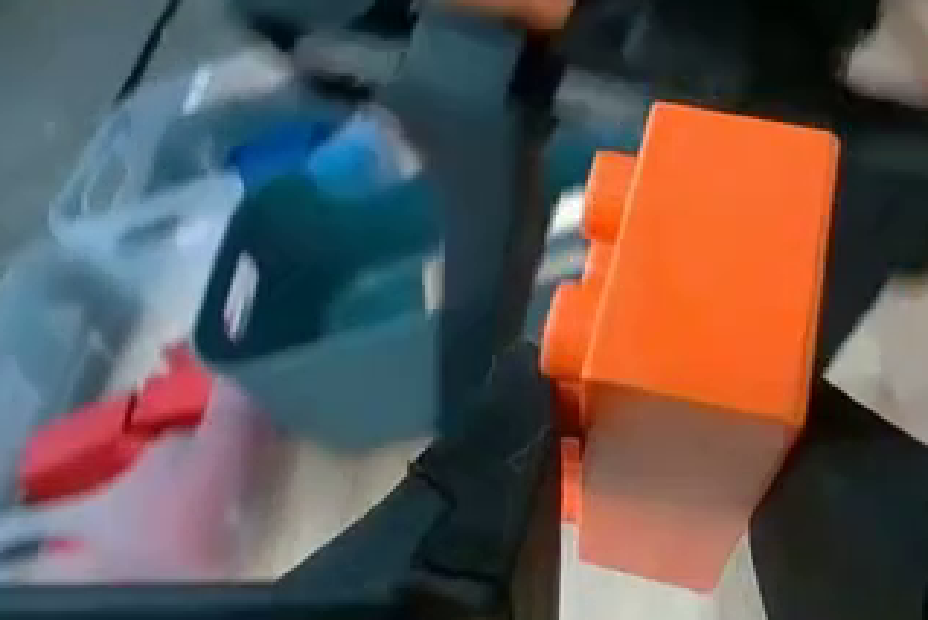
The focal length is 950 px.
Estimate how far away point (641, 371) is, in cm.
8.2
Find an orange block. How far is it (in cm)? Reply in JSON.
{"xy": [682, 324], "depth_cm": 8.3}
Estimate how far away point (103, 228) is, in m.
0.514
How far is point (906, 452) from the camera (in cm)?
7.8
